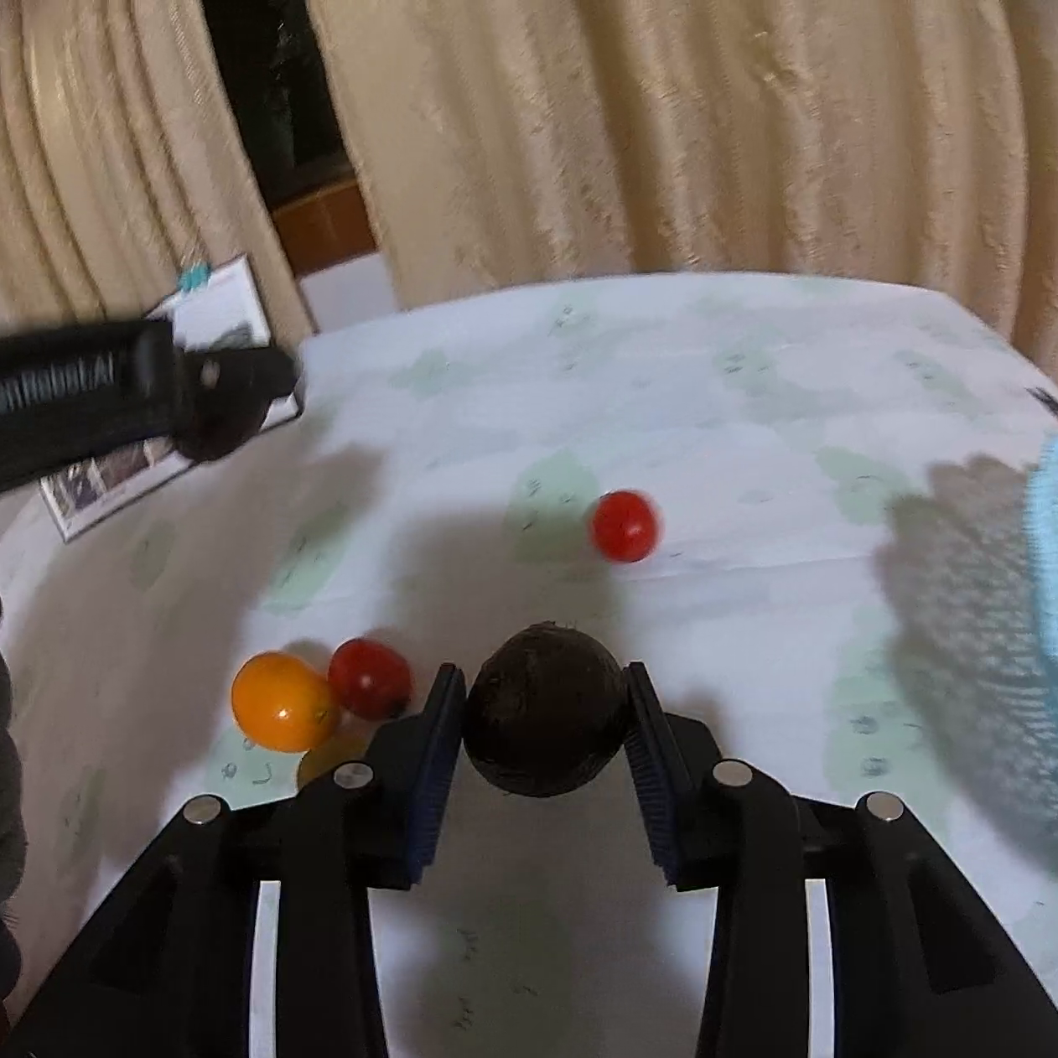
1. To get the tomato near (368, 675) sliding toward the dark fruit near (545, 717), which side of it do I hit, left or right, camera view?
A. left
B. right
A.
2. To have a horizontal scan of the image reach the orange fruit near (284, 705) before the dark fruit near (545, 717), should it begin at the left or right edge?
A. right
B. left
B.
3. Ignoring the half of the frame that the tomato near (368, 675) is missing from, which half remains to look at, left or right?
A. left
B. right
A.
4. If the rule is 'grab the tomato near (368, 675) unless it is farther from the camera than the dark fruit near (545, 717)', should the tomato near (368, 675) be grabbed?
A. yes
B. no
B.
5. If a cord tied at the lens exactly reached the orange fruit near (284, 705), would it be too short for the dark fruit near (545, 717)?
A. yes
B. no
B.
